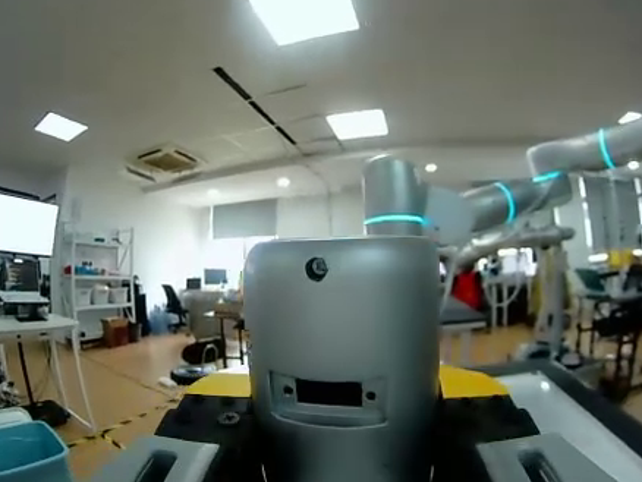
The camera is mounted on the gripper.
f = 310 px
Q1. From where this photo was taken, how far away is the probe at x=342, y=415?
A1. About 6.6 centimetres

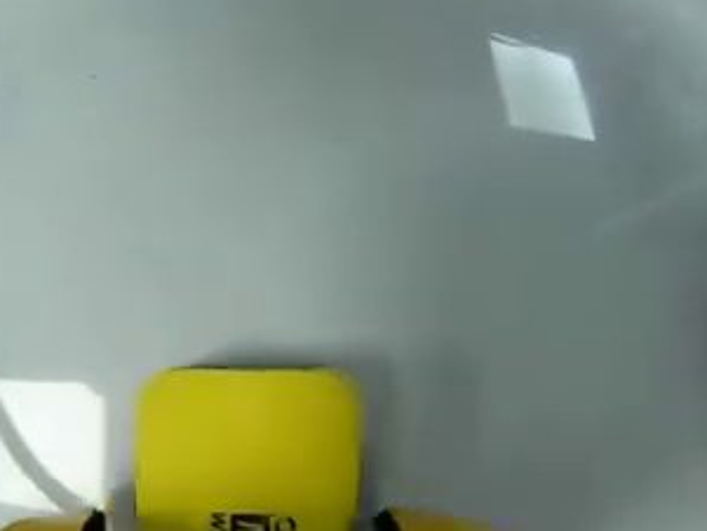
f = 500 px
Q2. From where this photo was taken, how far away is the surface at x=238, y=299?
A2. About 13.0 centimetres

